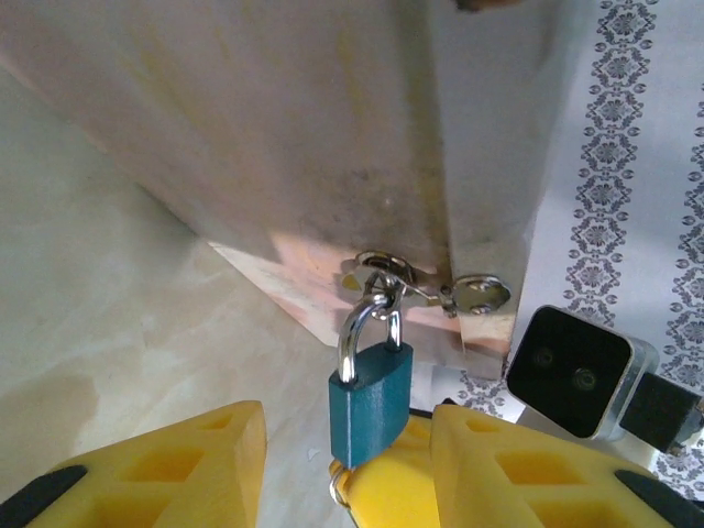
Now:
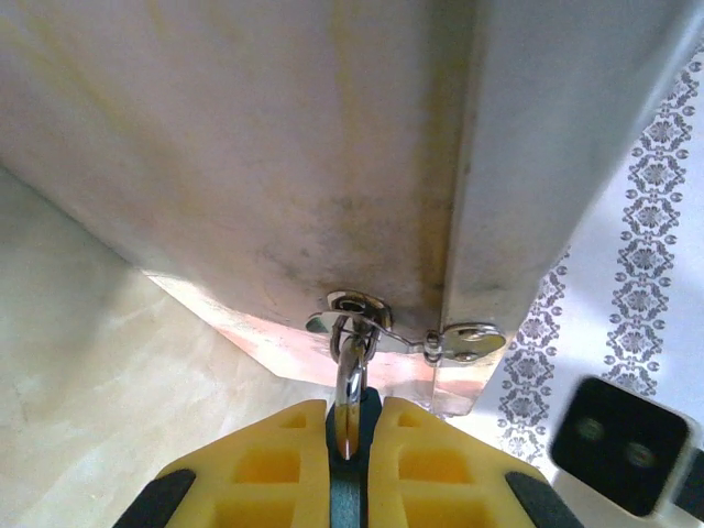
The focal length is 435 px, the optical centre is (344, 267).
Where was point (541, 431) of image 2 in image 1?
hidden
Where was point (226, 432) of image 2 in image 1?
[286, 386]
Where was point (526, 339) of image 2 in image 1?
hidden
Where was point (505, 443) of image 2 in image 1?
hidden
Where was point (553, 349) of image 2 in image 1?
hidden
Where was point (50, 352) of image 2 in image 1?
[160, 297]
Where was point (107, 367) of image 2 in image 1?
[197, 315]
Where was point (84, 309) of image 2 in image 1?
[182, 267]
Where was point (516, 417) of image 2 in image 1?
hidden
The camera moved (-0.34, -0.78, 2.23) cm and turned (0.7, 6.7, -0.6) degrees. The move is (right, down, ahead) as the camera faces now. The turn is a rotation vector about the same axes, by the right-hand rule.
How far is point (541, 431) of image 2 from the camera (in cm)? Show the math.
Same point in image 1: hidden, so can't triangulate
Estimated depth: about 63.6 cm
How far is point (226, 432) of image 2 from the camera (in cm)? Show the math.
Same point in image 1: (286, 386)
Lens distortion: small
Corrected for the turn = (286, 386) rotated by (-0.7, -6.7, 0.6) degrees = (232, 394)
Disparity in y = 394 - 432 = -38 px
Pixels from centre = 394 - 267 = 127 px
Depth = (focal length * move down - pixels from centre * move ahead) / disparity = (435 * (-0.78) - 127 * 2.23) / (-38) = (-339.3 - 283.21) / (-38) = -622.51 / (-38) = 16.4 cm
